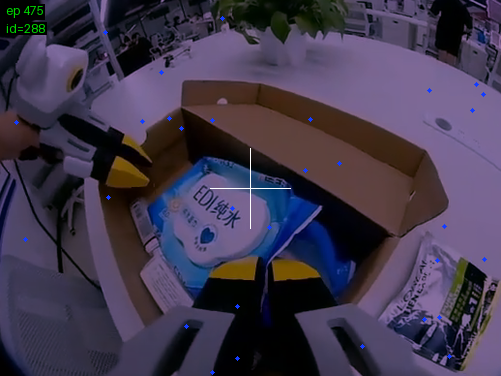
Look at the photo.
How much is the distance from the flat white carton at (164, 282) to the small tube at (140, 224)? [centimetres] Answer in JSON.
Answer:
{"answer_cm": 11.2}
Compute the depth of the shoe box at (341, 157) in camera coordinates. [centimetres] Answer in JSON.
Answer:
{"answer_cm": 20.1}
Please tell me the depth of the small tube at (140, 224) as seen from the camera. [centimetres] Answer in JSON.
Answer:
{"answer_cm": 22.3}
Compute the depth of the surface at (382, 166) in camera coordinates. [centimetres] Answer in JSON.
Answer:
{"answer_cm": 20.6}
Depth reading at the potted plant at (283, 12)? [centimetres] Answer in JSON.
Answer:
{"answer_cm": 34.4}
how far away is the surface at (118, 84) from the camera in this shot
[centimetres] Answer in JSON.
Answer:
{"answer_cm": 104.8}
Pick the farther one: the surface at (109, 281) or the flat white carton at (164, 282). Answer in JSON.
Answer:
{"answer": "surface at (109, 281)"}
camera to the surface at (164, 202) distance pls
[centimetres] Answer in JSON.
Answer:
{"answer_cm": 21.3}
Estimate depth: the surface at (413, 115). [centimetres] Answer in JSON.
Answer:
{"answer_cm": 27.7}
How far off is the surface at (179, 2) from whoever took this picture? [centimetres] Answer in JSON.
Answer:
{"answer_cm": 381.3}
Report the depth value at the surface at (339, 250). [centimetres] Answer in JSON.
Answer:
{"answer_cm": 13.6}
